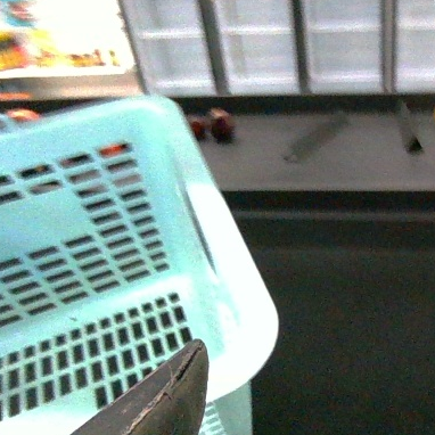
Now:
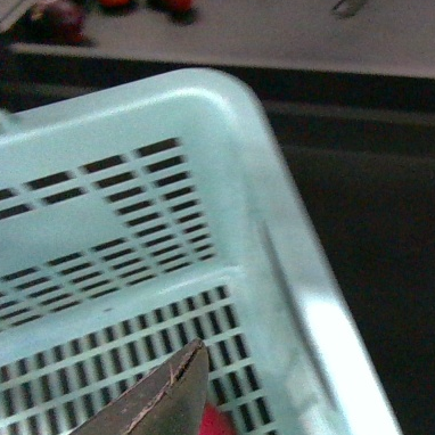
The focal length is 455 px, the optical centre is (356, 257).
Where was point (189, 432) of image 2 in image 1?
on the gripper
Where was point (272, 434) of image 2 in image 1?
hidden
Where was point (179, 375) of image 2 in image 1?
on the gripper
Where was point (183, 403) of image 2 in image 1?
on the gripper
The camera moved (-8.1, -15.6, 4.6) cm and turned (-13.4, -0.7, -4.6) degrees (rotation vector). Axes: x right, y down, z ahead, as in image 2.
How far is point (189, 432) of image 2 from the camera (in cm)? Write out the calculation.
In image 1: it moves with the camera, so can't triangulate
Estimated depth: about 8.9 cm
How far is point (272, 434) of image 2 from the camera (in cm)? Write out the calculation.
In image 1: hidden, so can't triangulate
Estimated depth: about 35.8 cm
